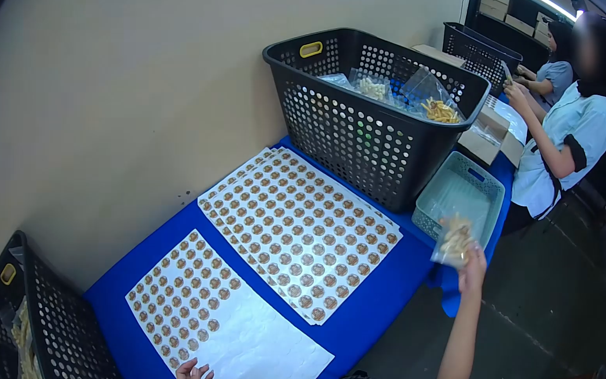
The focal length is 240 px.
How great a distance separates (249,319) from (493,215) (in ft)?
2.378

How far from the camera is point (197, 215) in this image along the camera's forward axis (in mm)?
671

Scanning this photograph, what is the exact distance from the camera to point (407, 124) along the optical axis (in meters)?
0.377

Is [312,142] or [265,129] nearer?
[312,142]

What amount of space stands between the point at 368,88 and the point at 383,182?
42.2 cm

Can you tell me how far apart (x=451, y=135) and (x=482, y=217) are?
15.24 inches

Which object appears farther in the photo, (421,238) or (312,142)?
(312,142)

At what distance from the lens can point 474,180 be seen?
0.665 m

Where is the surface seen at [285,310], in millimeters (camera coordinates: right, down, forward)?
(-43, 273, 494)

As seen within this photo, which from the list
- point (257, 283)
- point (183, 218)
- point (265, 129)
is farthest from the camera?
point (265, 129)

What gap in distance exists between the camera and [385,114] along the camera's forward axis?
401mm

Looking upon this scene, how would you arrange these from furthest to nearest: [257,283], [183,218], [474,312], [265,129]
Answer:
[265,129], [183,218], [257,283], [474,312]

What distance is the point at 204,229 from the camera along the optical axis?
641 mm

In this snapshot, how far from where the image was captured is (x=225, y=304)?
0.507m

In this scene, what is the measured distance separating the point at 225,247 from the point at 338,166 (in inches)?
15.01

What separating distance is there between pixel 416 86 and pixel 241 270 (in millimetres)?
773

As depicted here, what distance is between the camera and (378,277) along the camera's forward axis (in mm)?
528

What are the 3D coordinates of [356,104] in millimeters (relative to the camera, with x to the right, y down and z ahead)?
(102, -167, 441)

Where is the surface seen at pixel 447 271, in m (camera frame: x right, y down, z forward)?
(0.433, 0.248, 0.601)

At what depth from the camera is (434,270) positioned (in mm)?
583

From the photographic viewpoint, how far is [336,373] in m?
0.400

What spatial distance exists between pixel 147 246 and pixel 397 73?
997 mm

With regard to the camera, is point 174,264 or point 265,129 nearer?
point 174,264
